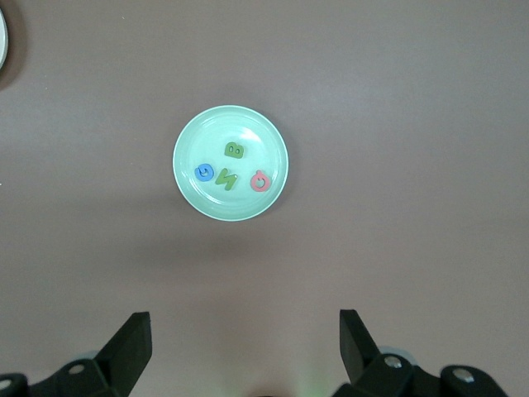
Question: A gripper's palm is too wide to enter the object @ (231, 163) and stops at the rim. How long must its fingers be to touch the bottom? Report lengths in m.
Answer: 0.021 m

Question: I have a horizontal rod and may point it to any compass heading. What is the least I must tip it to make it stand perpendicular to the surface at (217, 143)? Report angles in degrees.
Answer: 89 deg

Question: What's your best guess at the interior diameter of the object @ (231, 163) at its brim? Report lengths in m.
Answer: 0.186 m

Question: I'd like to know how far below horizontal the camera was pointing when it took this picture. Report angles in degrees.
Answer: 80 deg

